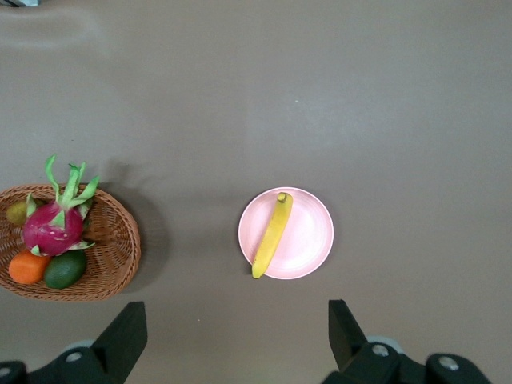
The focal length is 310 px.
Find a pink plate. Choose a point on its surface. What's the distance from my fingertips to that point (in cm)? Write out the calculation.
Where the fingertips would meet: at (237, 306), depth ≈ 16.4 cm
Pink plate: at (308, 235), depth ≈ 65.0 cm
Ahead = object depth − fingertip depth = 65.0 − 16.4 = 48.6 cm
Right of the fingertips ≈ 11.7 cm
Down from the fingertips ≈ 2.9 cm
Total distance = √(ahead² + right² + down²) = √(48.6² + 11.7² + 2.9²) = 50.1 cm
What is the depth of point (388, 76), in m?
0.609
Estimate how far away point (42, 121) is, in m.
0.655
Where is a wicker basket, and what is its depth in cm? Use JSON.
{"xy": [114, 256], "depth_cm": 67.7}
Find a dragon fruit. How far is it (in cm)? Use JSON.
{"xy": [54, 224], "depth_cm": 56.1}
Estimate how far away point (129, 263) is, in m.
0.642
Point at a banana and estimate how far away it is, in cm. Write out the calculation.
Position in the image: (276, 227)
Opposite edges: (256, 278), (287, 194)
Span in the image = √((287 − 256)² + (278 − 194)²) = 90 px
Real span ≈ 18.6 cm
Distance from the camera = focal length × real span / span in the image = 310 × 18.6 / 90 = 64.1 cm
